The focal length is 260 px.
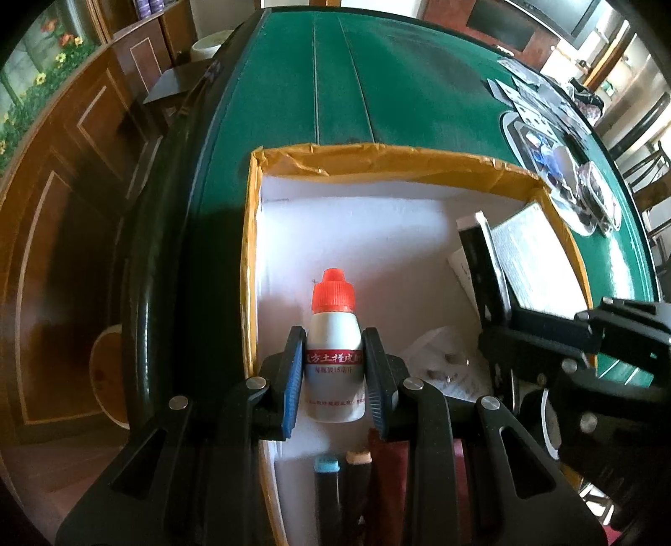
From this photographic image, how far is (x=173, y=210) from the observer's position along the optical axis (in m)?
0.144

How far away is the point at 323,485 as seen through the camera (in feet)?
0.340

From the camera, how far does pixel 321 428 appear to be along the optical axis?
0.379ft

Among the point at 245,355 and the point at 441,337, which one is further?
the point at 441,337

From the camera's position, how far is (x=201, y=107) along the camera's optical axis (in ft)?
0.565

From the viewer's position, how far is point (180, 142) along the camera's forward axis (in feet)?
0.522

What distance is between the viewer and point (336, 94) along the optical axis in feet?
0.636

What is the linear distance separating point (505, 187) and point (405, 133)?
0.091 meters

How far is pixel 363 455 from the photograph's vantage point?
11.0cm

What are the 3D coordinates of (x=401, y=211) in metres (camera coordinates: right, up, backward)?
(0.043, 0.040, -0.154)

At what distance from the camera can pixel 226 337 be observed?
129 mm

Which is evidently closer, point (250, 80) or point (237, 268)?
point (237, 268)

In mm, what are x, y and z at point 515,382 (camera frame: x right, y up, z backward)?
(84, -49, -89)

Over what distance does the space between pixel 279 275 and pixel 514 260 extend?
0.409 feet

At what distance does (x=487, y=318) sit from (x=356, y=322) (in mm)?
60

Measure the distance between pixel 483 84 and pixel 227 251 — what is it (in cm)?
39.3

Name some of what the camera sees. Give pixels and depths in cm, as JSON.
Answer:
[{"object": "green table", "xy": [378, 76], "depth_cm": 21.3}, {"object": "red cap", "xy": [334, 294], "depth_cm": 11.3}, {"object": "white-lined cardboard box", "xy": [378, 162], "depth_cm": 12.8}]

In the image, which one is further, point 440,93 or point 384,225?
point 440,93
